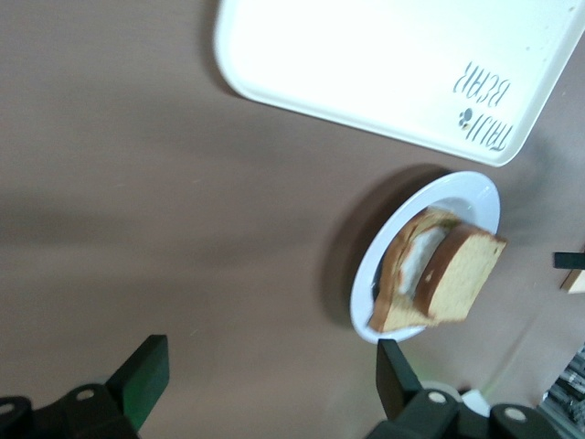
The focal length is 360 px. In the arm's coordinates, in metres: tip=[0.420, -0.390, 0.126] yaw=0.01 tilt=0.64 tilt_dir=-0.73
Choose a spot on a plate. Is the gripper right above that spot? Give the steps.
Plate: at (468, 194)
Spot straight below the gripper: (193, 230)
Error right in the image ~ 0.278 m
Error up in the image ~ -0.024 m (measured parallel to the ground, though from here the point appears above the landing spot)
Image right, in the arm's axes = (cos(yaw), sin(yaw)) = (cos(0.01), sin(0.01)) = (1.000, 0.010)
Image up, in the arm's axes = (-sin(yaw), cos(yaw)) = (-0.010, 1.000)
Move = error right * image right + error up * image up = 0.278 * (1.000, 0.010) + (-0.024) * (-0.010, 1.000) = (0.278, -0.021) m
Target = tip + move = (0.420, -0.390) + (0.278, -0.021) = (0.698, -0.411) m
Distance to move = sqrt(0.278**2 + (-0.021)**2) = 0.279 m
Lined up (within 0.02 m)? 0.279 >= 0.02, so no
